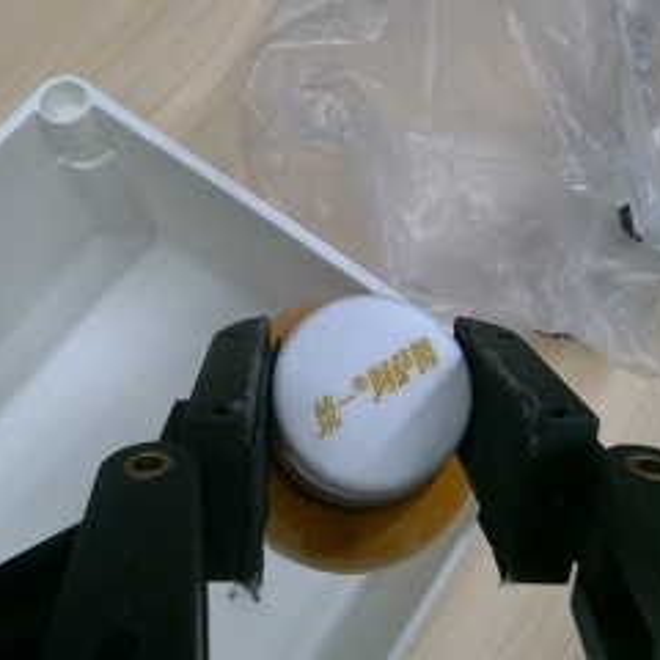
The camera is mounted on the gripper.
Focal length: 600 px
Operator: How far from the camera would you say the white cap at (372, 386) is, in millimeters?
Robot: The depth is 90 millimeters.
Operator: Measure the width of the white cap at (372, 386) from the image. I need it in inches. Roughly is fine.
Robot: Maybe 1 inch.
